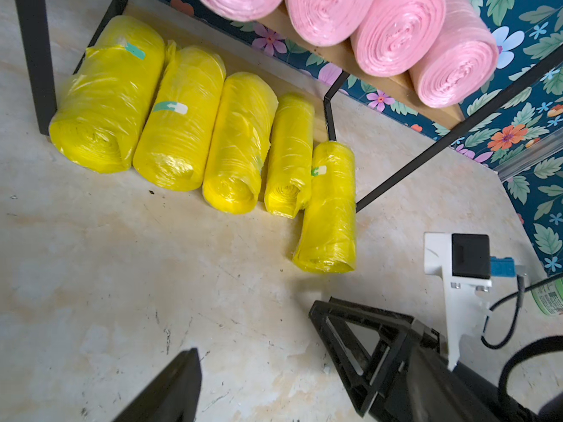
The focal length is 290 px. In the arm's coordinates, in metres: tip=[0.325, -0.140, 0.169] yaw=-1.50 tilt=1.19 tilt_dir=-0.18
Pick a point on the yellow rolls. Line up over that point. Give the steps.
Yellow rolls: at (181, 117)
Spot straight below the gripper: (194, 400)
Error right in the picture ≈ -0.069 m
Error up in the picture ≈ 0.177 m
Picture right, in the arm's axes = (cos(yaw), sin(yaw)) = (cos(-1.50), sin(-1.50)) = (0.071, -0.997)
Picture up, in the arm's axes = (-sin(yaw), cos(yaw)) = (0.997, 0.071)
Move = error right * picture right + error up * picture up = -0.069 * (0.071, -0.997) + 0.177 * (0.997, 0.071) = (0.172, 0.081) m
Target = tip + move = (0.325, -0.140) + (0.172, 0.081) = (0.497, -0.059) m
Length of the move = sqrt(0.172^2 + 0.081^2) = 0.190 m
Already lined up (within 0.02 m)? 0.190 >= 0.02, so no
